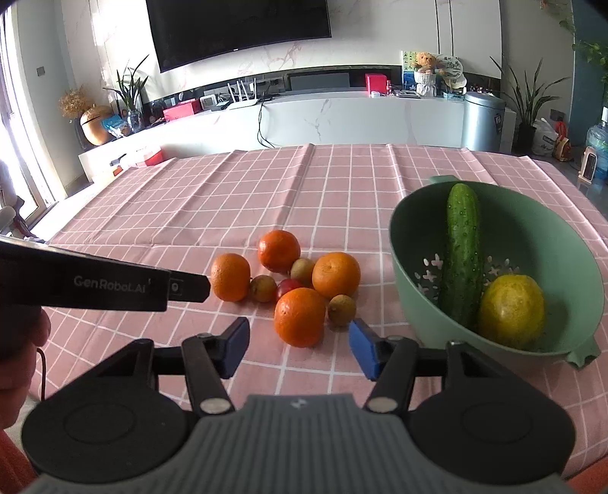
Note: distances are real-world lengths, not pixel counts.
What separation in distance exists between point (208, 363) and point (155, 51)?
222.5 cm

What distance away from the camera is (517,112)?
1.329 metres

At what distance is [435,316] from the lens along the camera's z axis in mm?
145

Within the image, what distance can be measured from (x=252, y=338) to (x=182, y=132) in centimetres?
189.7

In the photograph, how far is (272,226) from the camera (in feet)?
1.172

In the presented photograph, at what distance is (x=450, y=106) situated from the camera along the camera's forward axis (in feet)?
4.445

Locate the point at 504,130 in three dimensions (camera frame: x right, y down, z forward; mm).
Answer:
(1305, -803, 1333)

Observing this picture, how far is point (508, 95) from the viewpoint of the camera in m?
1.331

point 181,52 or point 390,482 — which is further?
point 181,52

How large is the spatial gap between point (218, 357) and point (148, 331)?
0.215m

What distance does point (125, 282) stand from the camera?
101mm

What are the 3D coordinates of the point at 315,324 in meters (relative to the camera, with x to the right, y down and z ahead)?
(0.012, 0.050, 0.207)

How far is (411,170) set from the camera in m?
0.445

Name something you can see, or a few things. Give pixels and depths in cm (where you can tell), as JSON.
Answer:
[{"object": "red tomato", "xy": [288, 285]}, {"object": "green colander bowl", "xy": [414, 274]}, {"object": "yellow lemon", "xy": [510, 311], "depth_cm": 16.0}, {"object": "cucumber", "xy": [461, 254], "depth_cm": 20.7}]

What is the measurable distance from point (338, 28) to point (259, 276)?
71.68 inches

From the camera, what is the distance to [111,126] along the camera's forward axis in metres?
1.726

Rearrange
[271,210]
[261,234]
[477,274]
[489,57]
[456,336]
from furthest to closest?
[489,57] > [271,210] > [261,234] > [477,274] > [456,336]

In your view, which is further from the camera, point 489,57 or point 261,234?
point 489,57
